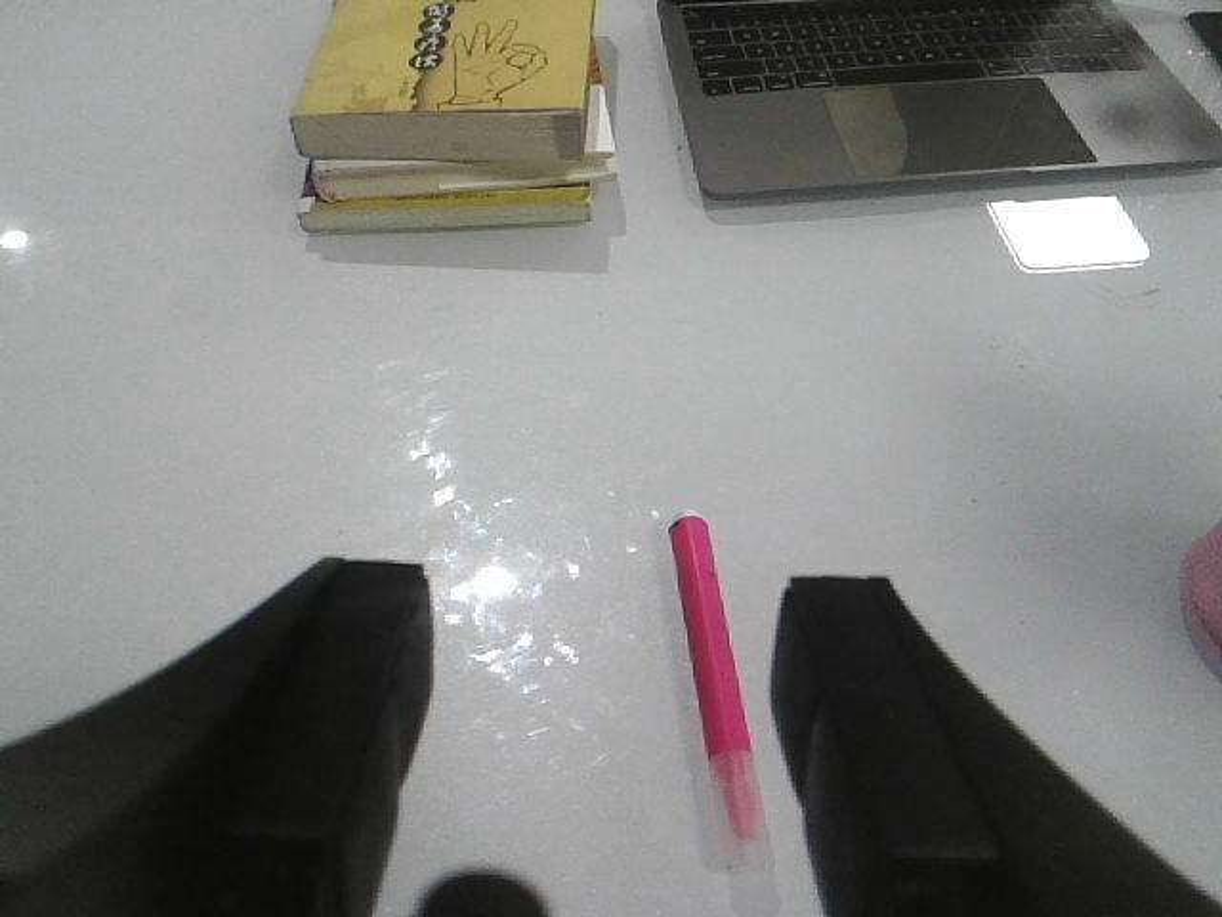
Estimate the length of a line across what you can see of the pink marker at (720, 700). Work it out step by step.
Physical size ≈ 12.5 cm
Edges: (687, 512), (750, 868)
Size in the image = √((750 − 687)² + (868 − 512)²) = 362 px
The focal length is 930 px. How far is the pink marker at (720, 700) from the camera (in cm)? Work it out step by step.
Distance from the camera = focal length × physical size / size in the image = 930 × 12.5 / 362 = 32.1 cm
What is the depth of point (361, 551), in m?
0.376
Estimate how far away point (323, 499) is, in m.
0.392
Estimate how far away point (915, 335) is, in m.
0.450
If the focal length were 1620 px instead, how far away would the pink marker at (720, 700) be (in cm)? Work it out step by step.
Distance from the camera = focal length × physical size / size in the image = 1620 × 12.5 / 362 = 55.9 cm
